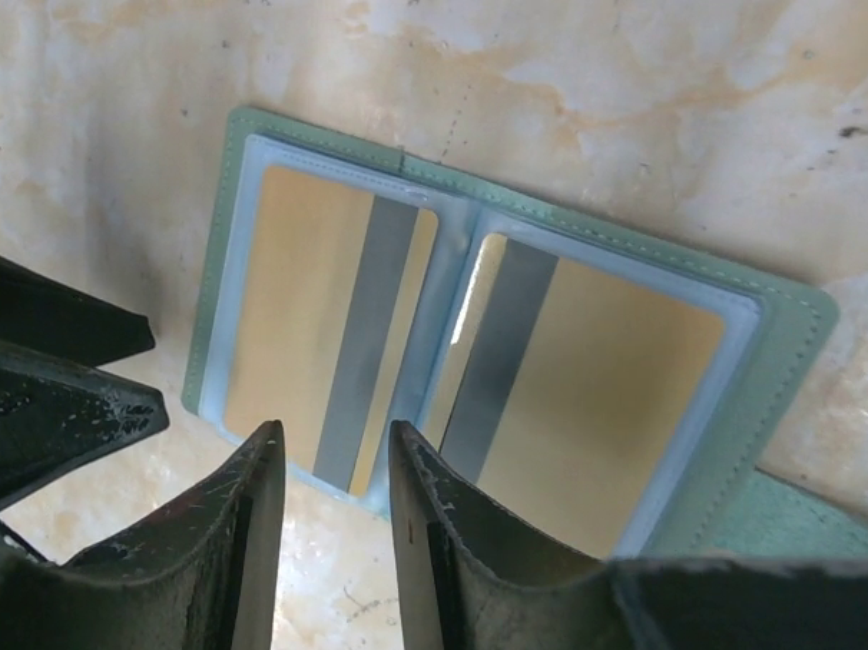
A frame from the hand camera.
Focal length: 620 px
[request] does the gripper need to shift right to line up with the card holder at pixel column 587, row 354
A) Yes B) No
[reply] A
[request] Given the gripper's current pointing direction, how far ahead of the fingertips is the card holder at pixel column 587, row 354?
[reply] 6 mm.
